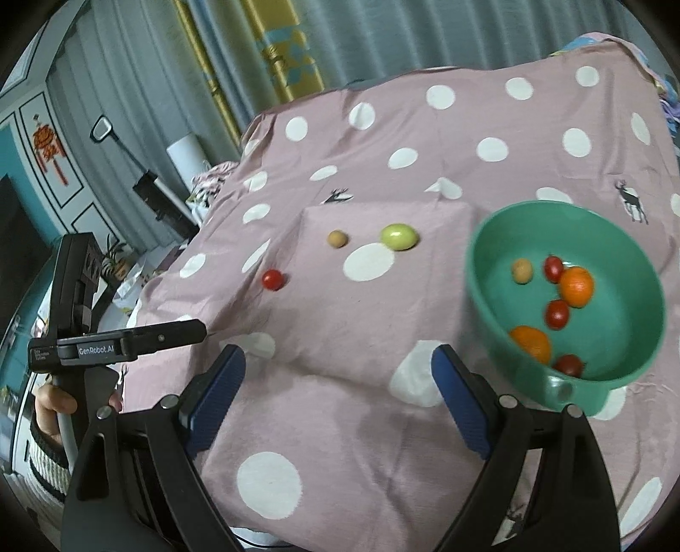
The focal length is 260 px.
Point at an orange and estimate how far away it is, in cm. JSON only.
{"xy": [532, 340], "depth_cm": 15.6}
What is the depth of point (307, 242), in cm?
41.1
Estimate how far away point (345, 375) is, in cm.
23.7
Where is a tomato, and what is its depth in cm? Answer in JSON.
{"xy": [558, 309], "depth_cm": 17.9}
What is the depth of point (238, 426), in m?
0.211
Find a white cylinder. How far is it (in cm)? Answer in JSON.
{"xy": [187, 156], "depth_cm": 100.0}
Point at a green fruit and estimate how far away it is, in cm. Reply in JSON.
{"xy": [398, 236], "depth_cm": 32.4}
